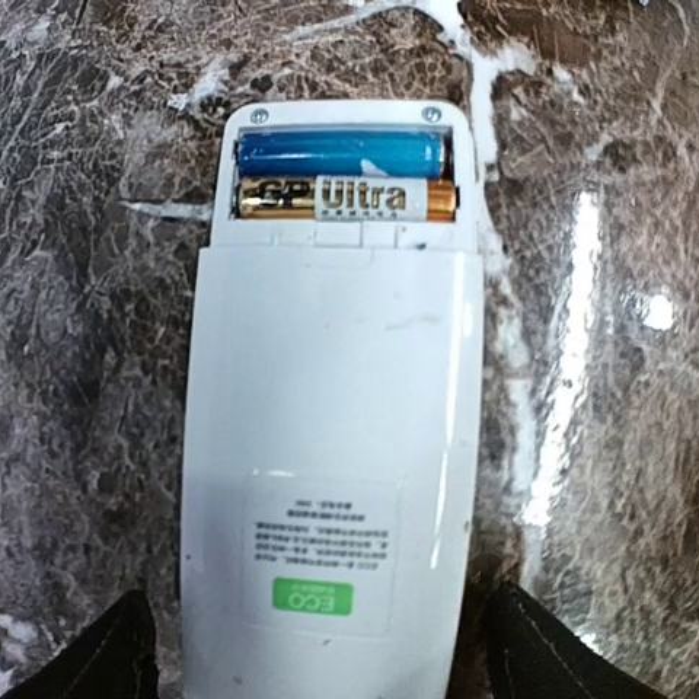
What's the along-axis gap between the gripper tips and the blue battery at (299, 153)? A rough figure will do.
about 4 centimetres
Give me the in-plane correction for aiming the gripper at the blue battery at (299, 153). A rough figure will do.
left by 1 centimetre / up by 8 centimetres
